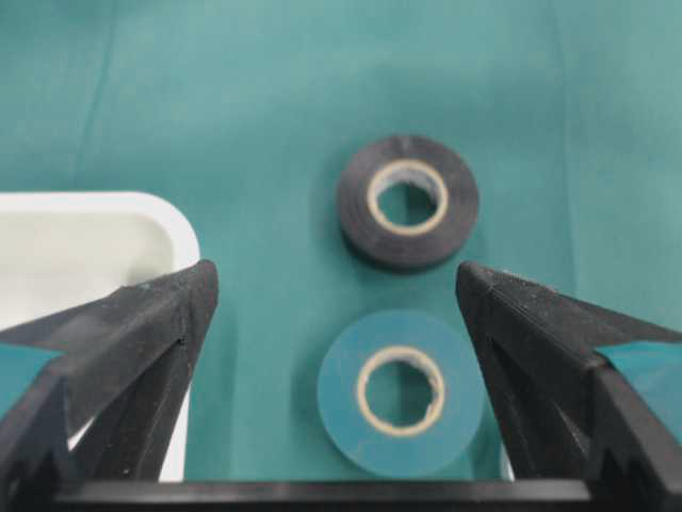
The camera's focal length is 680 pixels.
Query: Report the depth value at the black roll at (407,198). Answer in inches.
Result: ~13.3 in
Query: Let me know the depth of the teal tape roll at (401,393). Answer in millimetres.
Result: ~308 mm
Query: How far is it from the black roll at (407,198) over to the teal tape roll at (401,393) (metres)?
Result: ~0.096 m
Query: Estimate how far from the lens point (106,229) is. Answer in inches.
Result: ~12.1 in
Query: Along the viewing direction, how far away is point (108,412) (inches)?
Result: ~5.1 in
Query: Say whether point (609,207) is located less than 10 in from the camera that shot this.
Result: no
